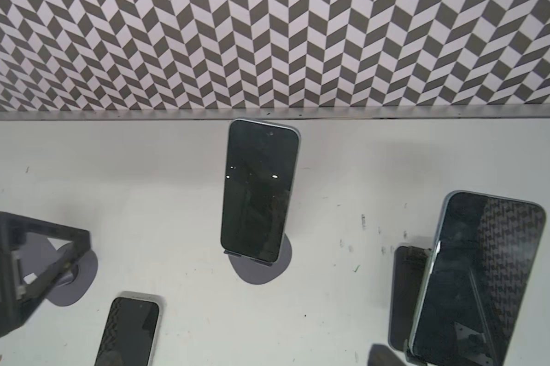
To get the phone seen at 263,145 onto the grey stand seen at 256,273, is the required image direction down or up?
Down
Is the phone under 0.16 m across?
Yes
